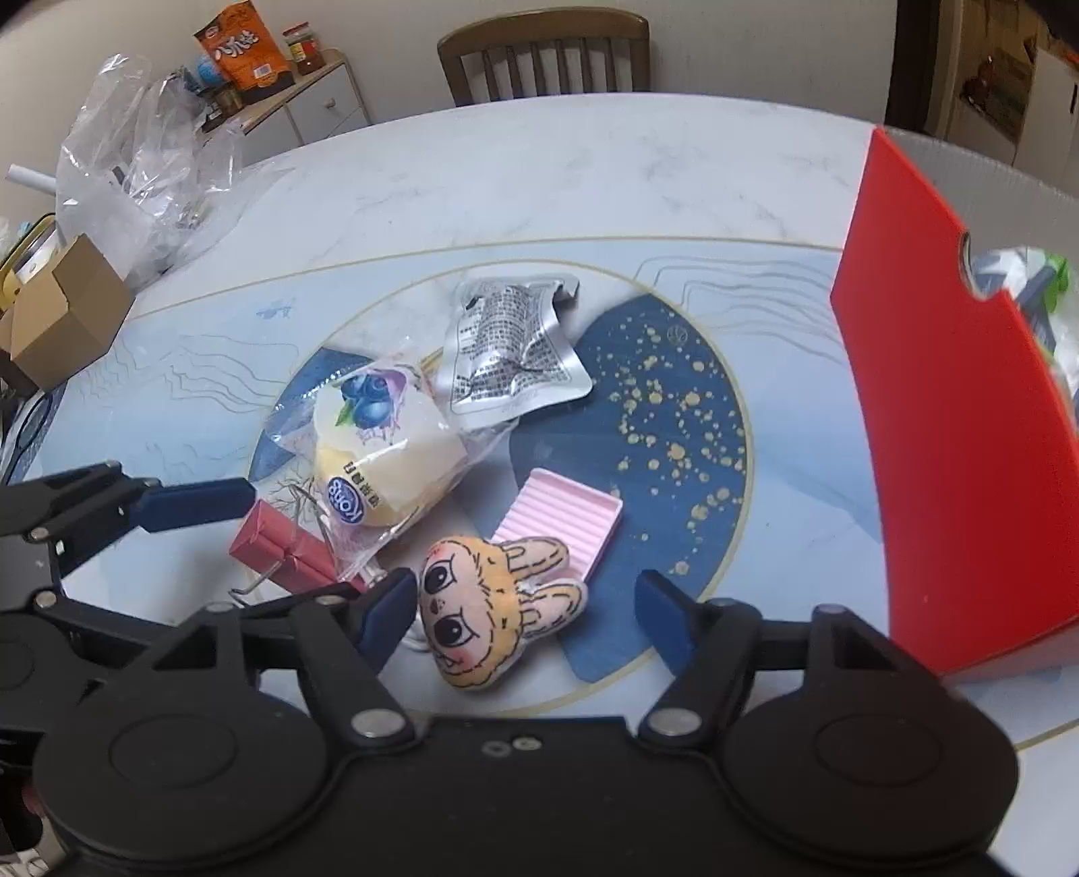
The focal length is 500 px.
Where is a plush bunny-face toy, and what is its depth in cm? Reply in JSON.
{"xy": [489, 598], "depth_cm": 15.2}
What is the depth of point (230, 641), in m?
0.070
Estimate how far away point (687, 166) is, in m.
0.328
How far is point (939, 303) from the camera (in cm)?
12.3
